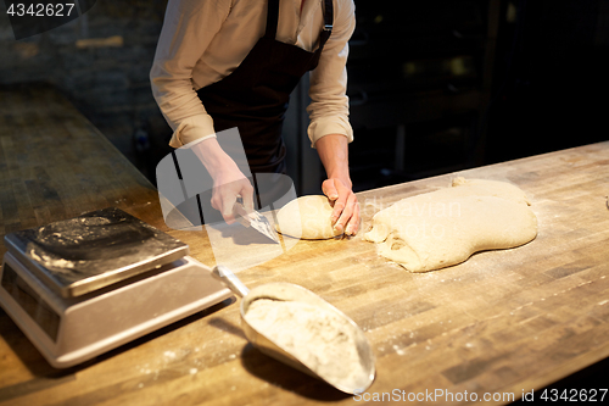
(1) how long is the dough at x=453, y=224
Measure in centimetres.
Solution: 38.0 centimetres or so.
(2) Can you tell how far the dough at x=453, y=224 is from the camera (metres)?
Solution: Maybe 1.346 metres.
